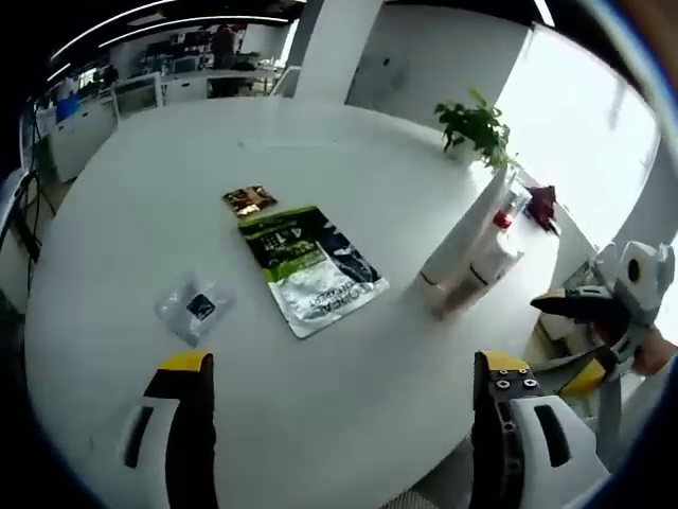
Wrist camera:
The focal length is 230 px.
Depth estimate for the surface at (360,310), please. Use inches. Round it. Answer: 9in
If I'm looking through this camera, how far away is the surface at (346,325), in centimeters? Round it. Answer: 21cm
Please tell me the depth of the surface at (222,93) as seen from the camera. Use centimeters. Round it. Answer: 227cm
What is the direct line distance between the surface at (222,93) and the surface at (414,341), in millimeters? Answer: 3639mm
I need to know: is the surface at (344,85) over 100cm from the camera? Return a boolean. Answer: True
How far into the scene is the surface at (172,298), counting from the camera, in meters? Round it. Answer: 0.17m
